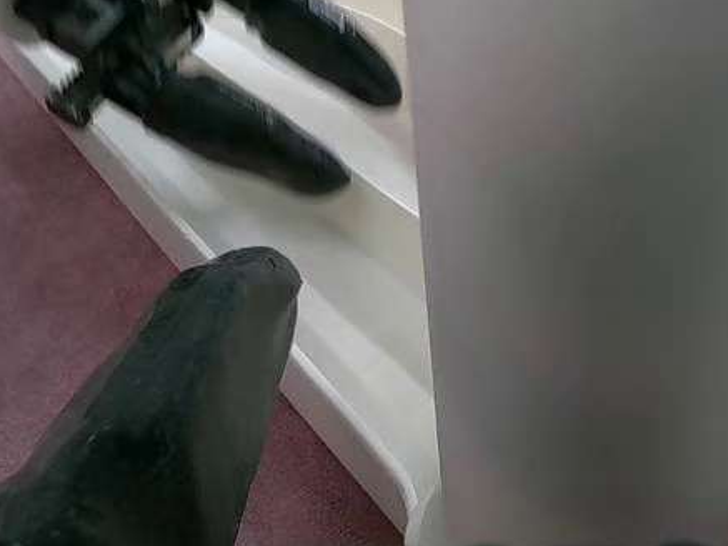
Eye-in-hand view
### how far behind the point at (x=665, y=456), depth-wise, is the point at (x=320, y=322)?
13.5 cm farther.

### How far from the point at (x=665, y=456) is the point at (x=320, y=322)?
The distance is about 14.2 cm.

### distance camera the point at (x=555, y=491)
Roughly 7.3 cm.

